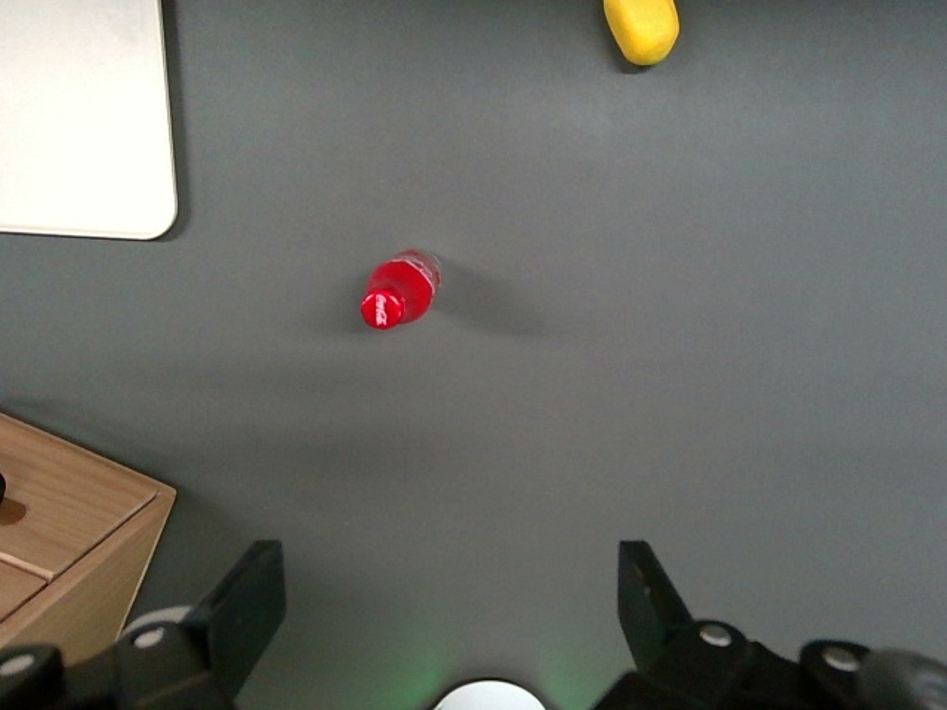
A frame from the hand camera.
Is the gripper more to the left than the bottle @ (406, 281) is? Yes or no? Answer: no
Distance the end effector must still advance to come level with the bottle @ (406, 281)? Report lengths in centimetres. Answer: 27.7
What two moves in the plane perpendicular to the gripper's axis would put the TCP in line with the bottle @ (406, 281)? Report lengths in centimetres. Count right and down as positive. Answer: -4.7, -7.3
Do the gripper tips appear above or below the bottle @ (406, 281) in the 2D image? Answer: below
